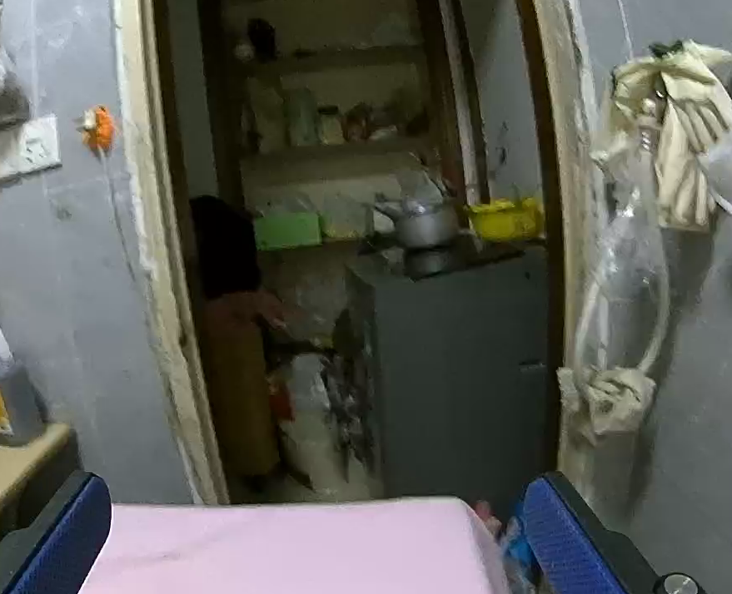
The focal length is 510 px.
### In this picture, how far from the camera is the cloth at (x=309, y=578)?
Seen from the camera, the cloth at (x=309, y=578) lies at a depth of 43.3cm.

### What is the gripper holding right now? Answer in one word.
Nothing

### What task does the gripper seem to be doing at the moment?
No clear task is under way; the gripper is just facing a doorway.

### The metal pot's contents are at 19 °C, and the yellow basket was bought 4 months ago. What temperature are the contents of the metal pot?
19 °C

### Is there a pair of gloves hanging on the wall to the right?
Yes, pale gloves are hanging on the right-hand wall.

